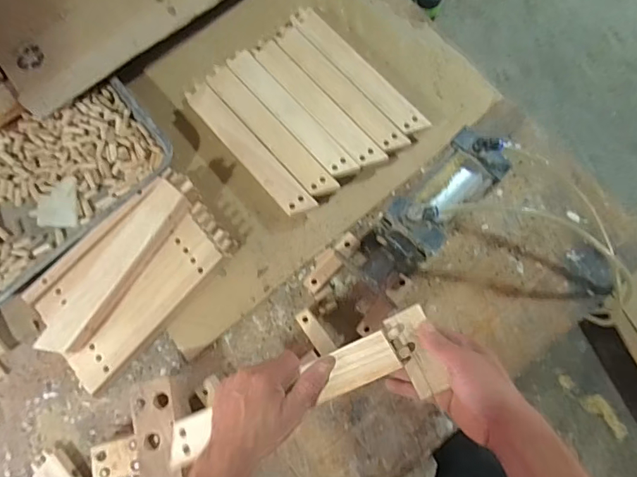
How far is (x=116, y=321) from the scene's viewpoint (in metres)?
0.69

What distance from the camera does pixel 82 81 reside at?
0.73m

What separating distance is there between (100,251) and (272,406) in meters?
0.38

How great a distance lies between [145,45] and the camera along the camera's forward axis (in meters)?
0.73

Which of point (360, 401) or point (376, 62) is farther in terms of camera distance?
point (376, 62)

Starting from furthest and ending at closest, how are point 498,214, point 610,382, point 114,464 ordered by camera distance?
point 610,382
point 498,214
point 114,464

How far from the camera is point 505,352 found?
2.223 ft

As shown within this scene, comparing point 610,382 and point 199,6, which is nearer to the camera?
point 199,6

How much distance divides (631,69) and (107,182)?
5.121ft

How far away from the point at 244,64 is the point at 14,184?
433 millimetres

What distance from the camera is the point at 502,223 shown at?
710 millimetres

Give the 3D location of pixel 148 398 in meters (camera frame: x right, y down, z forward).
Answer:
(-0.226, 0.211, 0.629)

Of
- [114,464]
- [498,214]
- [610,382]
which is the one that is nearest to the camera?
[114,464]

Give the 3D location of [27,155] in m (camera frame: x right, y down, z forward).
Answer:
(-0.486, -0.141, 0.758)

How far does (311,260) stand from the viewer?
0.72 meters

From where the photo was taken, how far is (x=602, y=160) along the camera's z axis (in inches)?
53.07

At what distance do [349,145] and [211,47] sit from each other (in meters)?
0.32

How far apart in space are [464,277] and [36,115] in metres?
0.74

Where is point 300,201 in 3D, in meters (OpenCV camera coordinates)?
(-0.027, -0.059, 0.693)

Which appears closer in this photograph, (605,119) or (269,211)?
(269,211)

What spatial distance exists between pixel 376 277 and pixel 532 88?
1.11m

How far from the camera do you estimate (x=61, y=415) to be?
2.337 feet

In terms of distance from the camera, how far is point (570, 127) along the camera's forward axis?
1.38 meters
